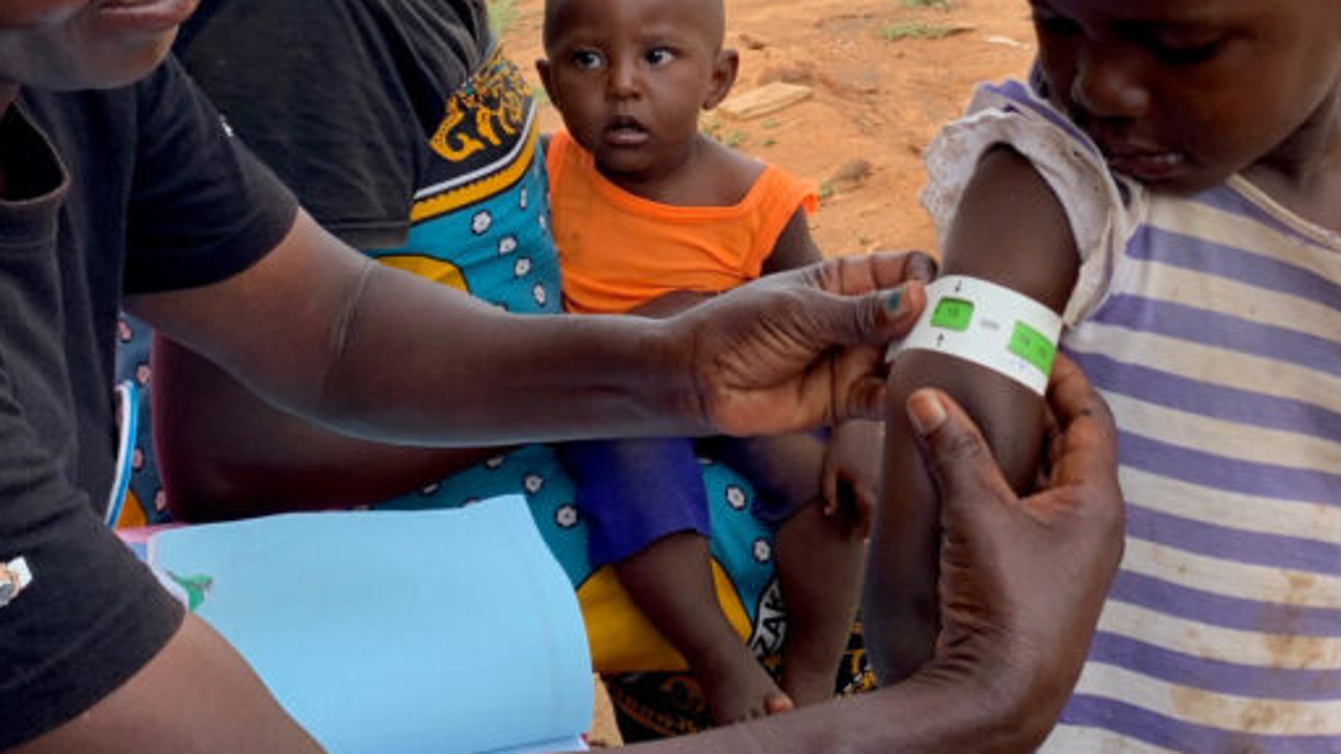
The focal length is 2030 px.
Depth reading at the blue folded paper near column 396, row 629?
882 mm.
